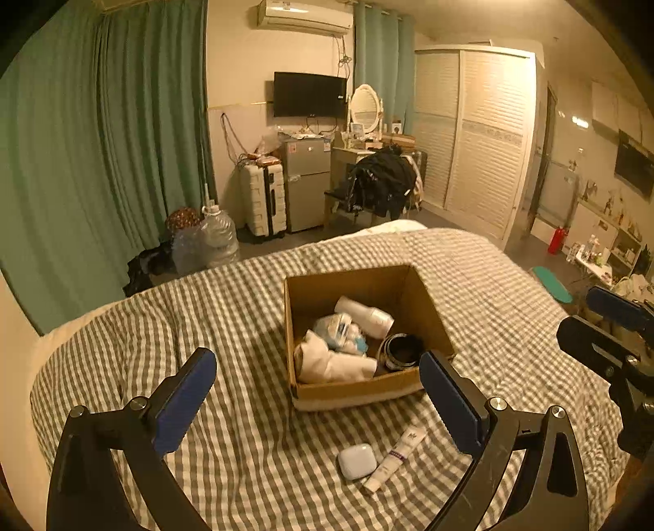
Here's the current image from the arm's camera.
Which is nearer to us in this shot, the surface at (234,129) or the surface at (188,387)? Return JSON. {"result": "surface at (188,387)"}
Which is nearer to us in this shot, the surface at (357,331) or the surface at (283,167)? Return JSON. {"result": "surface at (357,331)"}
Which is nearer to us in this shot, the surface at (194,329) or the surface at (511,191)? Return JSON. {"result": "surface at (194,329)"}
the depth at the surface at (216,79)? (Unit: meters) Return JSON. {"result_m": 1.38}
Now find how far the surface at (511,191) is from the surface at (234,129). (Unit: meters) Return JSON. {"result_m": 2.45}
How long would a straight line from the surface at (194,329) to the surface at (188,387) be? (Unit: meters) Return JSON. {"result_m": 0.37}
